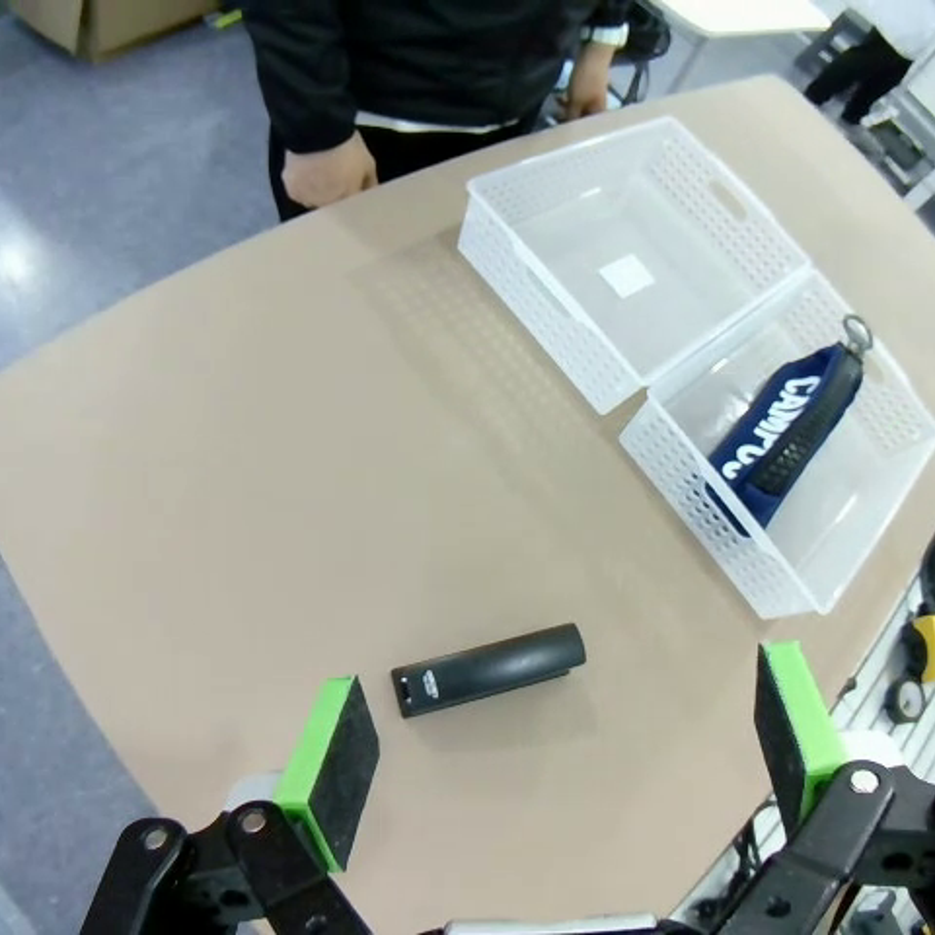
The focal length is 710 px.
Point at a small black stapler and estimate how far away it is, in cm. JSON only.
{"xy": [487, 669], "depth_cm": 41.6}
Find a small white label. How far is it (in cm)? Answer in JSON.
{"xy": [626, 279], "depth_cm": 63.8}
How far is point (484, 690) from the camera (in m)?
0.415
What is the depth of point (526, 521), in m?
0.511
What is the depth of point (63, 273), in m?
1.406
